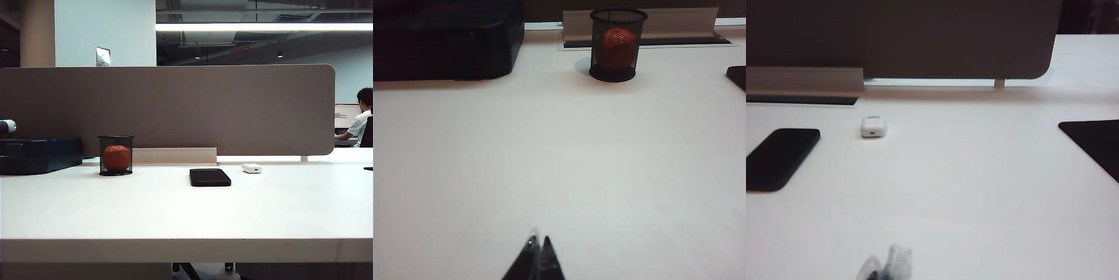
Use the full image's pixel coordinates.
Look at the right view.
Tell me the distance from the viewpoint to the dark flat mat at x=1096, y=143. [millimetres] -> Roughly 473 millimetres.
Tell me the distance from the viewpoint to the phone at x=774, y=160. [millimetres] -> Roughly 441 millimetres.
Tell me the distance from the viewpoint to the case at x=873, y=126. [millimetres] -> Roughly 509 millimetres.
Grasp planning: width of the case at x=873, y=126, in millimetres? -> My estimate is 43 millimetres.
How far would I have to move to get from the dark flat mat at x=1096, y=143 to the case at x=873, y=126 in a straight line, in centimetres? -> Looks like 35.4 centimetres.
